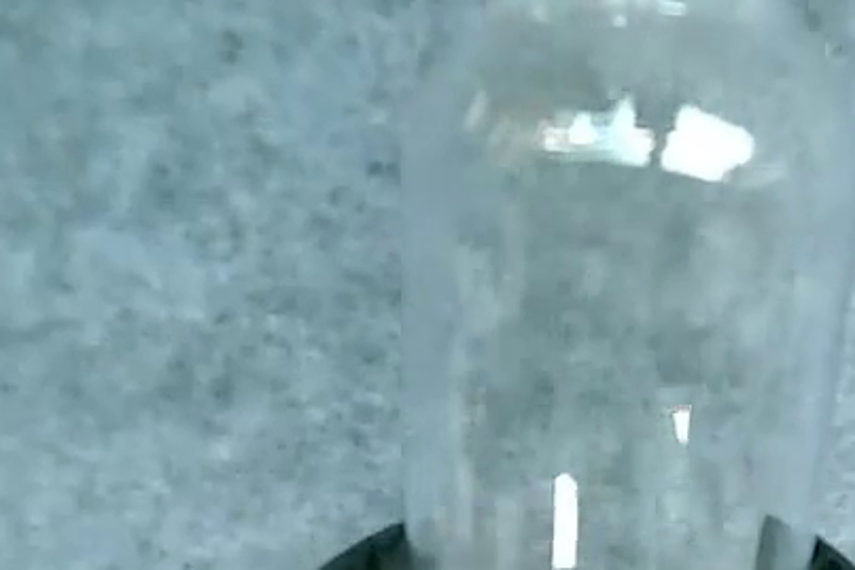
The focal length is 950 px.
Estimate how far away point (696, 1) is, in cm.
10.1
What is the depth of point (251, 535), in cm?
13.0
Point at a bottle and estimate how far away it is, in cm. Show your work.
Position in the image: (635, 212)
Edges: (404, 370), (834, 370)
Apparent span = 834 - 404 = 430 px
True span ≈ 5.3 cm
Distance = focal length × true span / apparent span = 950 × 5.3 / 430 = 11.7 cm
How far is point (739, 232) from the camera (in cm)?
11.0
